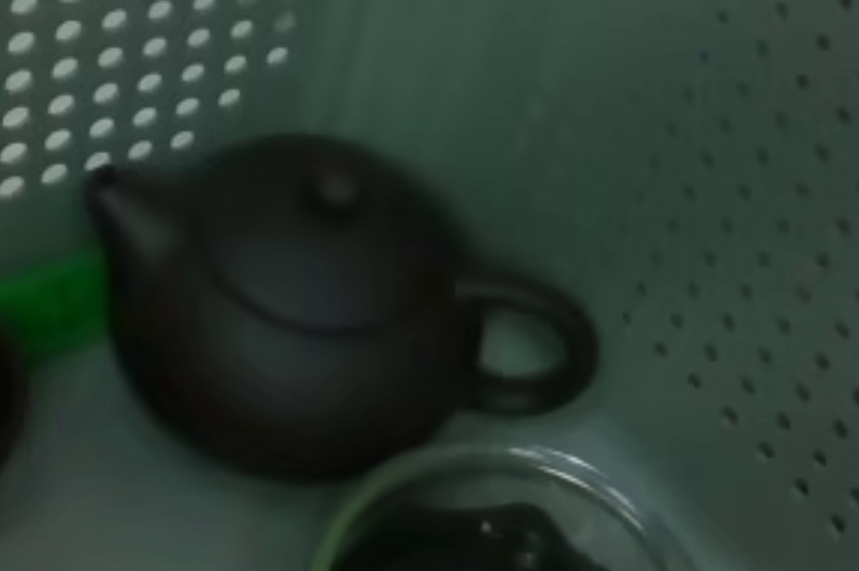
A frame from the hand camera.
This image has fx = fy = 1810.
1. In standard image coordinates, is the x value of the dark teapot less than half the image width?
yes
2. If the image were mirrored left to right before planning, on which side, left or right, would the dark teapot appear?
right
